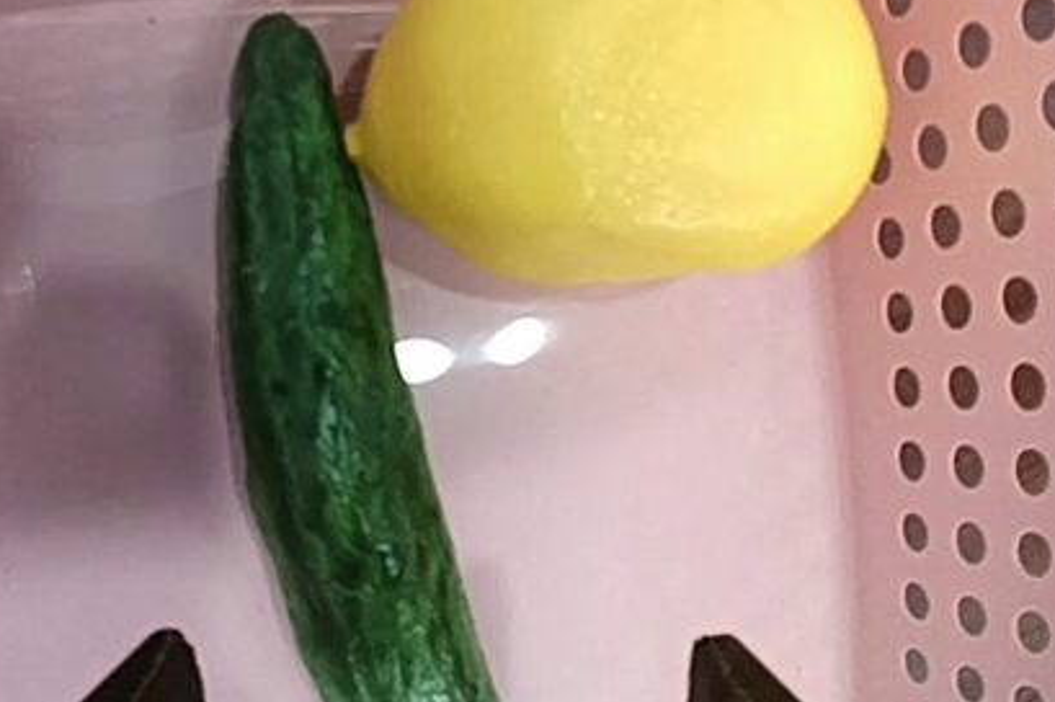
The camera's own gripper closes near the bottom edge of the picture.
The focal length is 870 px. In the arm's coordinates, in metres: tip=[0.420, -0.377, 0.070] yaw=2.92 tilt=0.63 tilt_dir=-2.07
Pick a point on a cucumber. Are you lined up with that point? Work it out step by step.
Cucumber: at (341, 483)
Going straight down, the gripper lands at: (406, 622)
Gap right in the picture ≈ -0.009 m
Gap up in the picture ≈ 0.022 m
Picture right, in the arm's axes = (cos(yaw), sin(yaw)) = (cos(2.92), sin(2.92)) = (-0.976, 0.220)
Picture up, in the arm's axes = (-sin(yaw), cos(yaw)) = (-0.220, -0.976)
Move = gap right * picture right + gap up * picture up = -0.009 * (-0.976, 0.220) + 0.022 * (-0.220, -0.976) = (0.004, -0.023) m
Target = tip + move = (0.420, -0.377) + (0.004, -0.023) = (0.424, -0.400) m
Distance to move = sqrt(0.004^2 + (-0.023)^2) = 0.023 m
Lined up (within 0.02 m)? 0.023 >= 0.02, so no
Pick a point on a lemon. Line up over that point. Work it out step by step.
Lemon: at (628, 83)
Going straight down, the gripper lands at: (406, 622)
Gap right in the picture ≈ 0.024 m
Gap up in the picture ≈ 0.074 m
Picture right, in the arm's axes = (cos(yaw), sin(yaw)) = (cos(2.92), sin(2.92)) = (-0.976, 0.220)
Picture up, in the arm's axes = (-sin(yaw), cos(yaw)) = (-0.220, -0.976)
Move = gap right * picture right + gap up * picture up = 0.024 * (-0.976, 0.220) + 0.074 * (-0.220, -0.976) = (-0.040, -0.067) m
Target = tip + move = (0.420, -0.377) + (-0.040, -0.067) = (0.380, -0.444) m
Distance to move = sqrt((-0.040)^2 + (-0.067)^2) = 0.078 m
Lined up before moving (within 0.02 m)? 0.078 >= 0.02, so no
